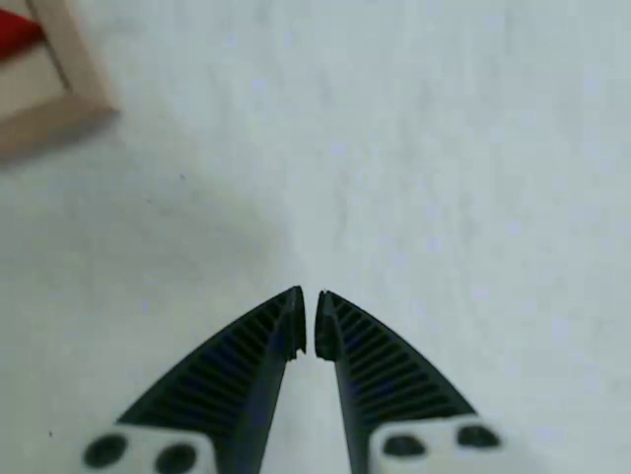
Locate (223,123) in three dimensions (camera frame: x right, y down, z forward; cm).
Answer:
(-3.4, -3.8, 14.8)

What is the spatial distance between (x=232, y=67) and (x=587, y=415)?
7.09 inches

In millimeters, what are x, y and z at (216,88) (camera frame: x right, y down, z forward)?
(-36, -49, 146)

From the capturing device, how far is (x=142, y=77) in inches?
5.70

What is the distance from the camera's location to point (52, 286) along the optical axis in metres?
0.156

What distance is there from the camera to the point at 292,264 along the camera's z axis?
0.157m

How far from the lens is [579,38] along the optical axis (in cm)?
14.6

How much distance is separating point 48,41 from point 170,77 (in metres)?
0.040

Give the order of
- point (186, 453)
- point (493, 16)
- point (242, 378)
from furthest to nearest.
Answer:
point (493, 16), point (242, 378), point (186, 453)

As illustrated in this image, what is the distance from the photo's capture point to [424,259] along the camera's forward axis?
0.157 meters

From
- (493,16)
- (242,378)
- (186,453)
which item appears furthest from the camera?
(493,16)

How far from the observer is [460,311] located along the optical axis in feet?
0.529

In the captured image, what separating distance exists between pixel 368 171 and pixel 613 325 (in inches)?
4.21

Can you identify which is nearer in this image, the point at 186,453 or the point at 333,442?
the point at 186,453

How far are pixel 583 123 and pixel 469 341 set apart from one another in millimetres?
84

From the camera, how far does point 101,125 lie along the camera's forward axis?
14.7cm

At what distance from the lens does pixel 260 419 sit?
9.7 cm

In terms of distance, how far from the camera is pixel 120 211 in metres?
0.152

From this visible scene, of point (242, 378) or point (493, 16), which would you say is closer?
point (242, 378)

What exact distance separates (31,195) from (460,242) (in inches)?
5.83

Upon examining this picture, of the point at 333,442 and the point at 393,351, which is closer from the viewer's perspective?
the point at 393,351

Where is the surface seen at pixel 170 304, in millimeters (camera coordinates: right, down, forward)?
(-56, 24, 158)

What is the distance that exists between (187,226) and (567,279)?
0.136 metres
